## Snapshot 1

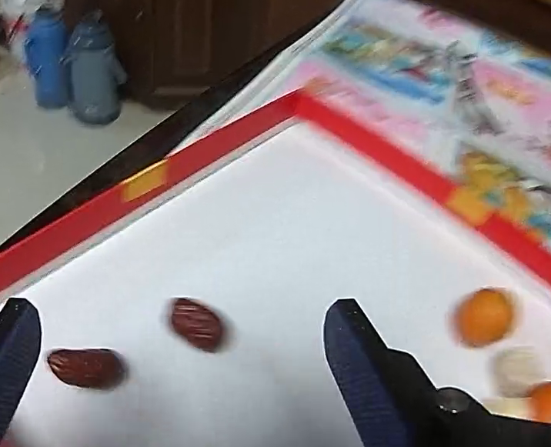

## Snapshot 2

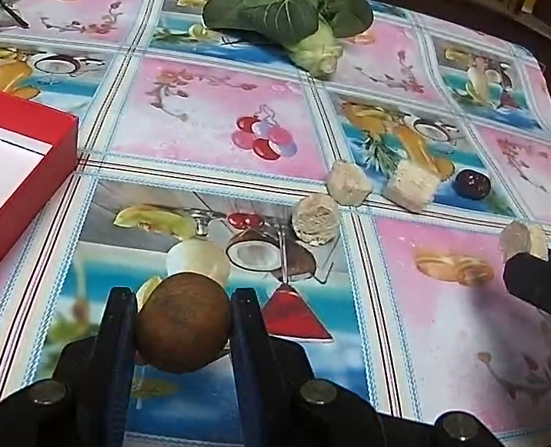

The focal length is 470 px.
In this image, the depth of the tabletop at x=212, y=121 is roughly 278 mm.
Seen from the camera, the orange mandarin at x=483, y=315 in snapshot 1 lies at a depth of 206 mm.
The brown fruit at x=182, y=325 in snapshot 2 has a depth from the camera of 106 mm.
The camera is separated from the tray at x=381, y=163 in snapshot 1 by 291 mm.
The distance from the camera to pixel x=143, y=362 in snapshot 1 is 185 mm.
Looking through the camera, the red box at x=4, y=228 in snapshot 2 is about 157 mm away.
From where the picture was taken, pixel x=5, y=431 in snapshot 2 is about 61 mm away.
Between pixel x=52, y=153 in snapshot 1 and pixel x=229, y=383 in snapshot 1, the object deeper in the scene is pixel x=52, y=153 in snapshot 1.
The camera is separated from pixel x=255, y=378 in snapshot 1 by 191 mm.
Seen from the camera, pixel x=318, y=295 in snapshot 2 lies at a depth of 200 mm.
